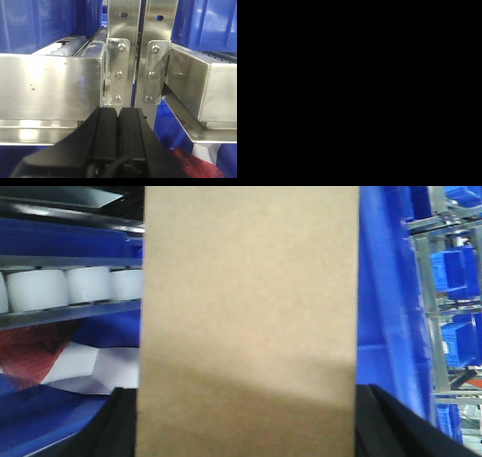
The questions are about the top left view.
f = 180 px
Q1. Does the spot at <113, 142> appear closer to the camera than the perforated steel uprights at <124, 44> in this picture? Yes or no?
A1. Yes

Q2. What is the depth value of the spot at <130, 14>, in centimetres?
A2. 27.2

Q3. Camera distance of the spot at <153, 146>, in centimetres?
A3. 7.8

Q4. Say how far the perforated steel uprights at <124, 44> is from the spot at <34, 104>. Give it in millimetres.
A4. 162

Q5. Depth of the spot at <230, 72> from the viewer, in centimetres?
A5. 19.1

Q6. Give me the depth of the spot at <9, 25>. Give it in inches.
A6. 8.6

